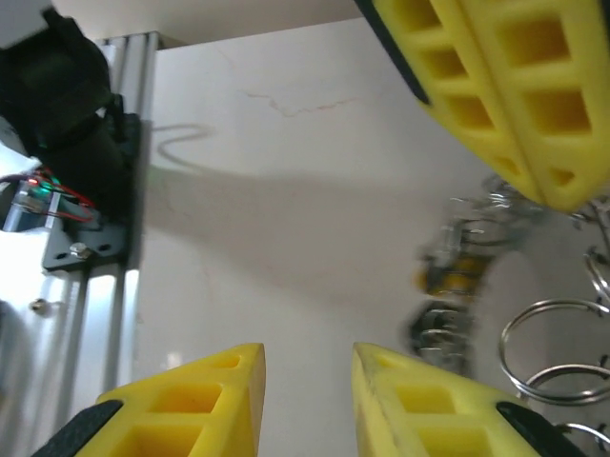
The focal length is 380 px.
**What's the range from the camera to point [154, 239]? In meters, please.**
0.320 meters.

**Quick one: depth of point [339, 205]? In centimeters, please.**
33.1 centimeters.

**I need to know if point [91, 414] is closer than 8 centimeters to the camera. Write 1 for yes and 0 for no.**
1

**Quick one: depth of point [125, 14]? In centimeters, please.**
52.8 centimeters.

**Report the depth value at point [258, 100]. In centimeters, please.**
43.5 centimeters.

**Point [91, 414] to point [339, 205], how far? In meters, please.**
0.283 meters.

